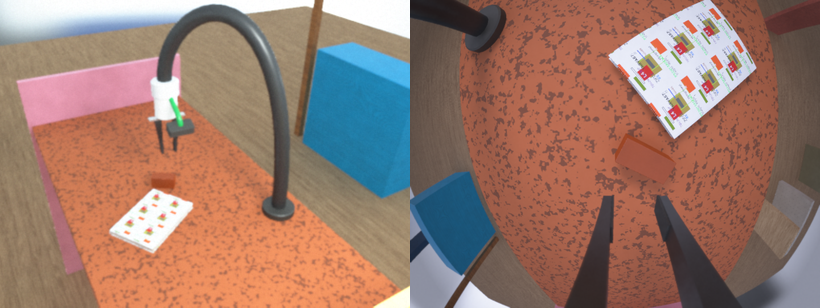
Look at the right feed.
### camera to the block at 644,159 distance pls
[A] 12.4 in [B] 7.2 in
B

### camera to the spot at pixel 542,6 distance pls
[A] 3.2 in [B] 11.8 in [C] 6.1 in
C

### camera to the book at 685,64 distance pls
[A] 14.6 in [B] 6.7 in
B

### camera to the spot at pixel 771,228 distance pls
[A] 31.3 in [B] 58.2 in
A

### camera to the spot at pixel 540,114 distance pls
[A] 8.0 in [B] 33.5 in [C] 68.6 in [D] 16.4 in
A

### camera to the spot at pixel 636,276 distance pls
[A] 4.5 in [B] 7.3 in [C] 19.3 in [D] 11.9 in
D

